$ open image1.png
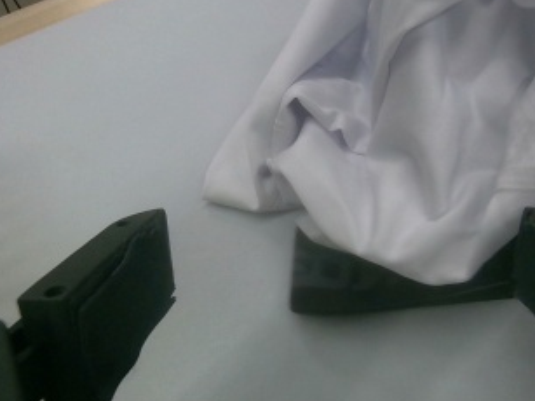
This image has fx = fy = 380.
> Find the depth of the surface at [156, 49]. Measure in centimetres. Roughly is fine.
25
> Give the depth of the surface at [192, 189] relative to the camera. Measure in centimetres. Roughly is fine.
18
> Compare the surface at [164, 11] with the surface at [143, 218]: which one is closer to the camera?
surface at [143, 218]
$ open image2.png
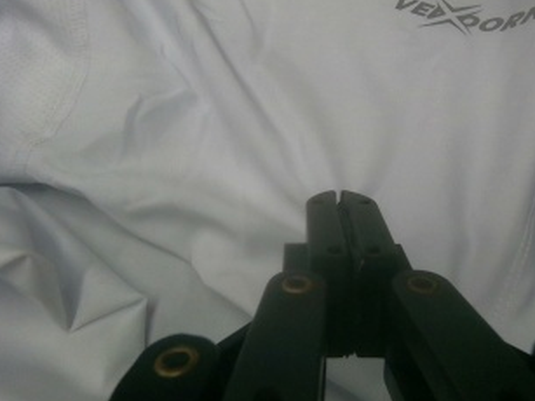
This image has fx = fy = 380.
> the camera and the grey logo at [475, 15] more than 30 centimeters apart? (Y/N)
N
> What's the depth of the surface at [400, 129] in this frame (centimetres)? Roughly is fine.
14
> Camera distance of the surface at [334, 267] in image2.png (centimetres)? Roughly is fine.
8
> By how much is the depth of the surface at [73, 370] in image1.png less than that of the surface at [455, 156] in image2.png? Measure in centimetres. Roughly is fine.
7
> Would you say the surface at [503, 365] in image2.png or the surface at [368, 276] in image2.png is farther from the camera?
surface at [368, 276] in image2.png
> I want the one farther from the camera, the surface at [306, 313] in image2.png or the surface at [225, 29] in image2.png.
surface at [225, 29] in image2.png
